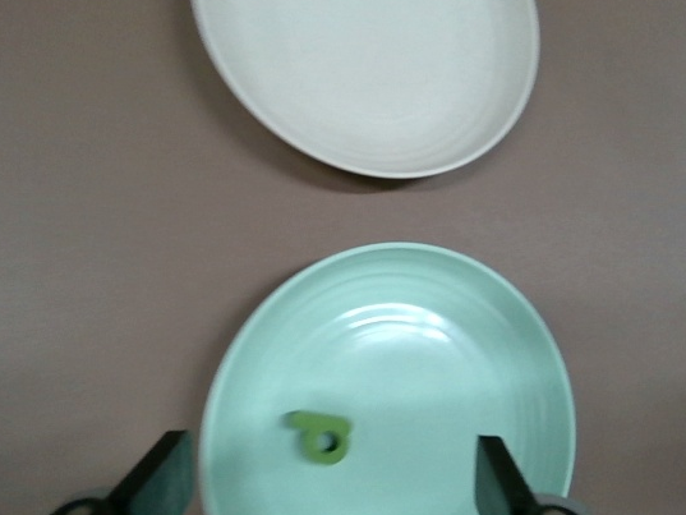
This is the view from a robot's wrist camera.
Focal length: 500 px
> Depth reading at point column 433, row 415?
1: 8 cm
2: 27 cm
3: 18 cm
4: 12 cm
2
> What depth does the camera see point column 277, row 130 at?
1: 6 cm
2: 12 cm
3: 25 cm
4: 3 cm
3
> Distance of point column 640, row 463 from the lens?
1: 10 cm
2: 30 cm
3: 17 cm
4: 5 cm
2
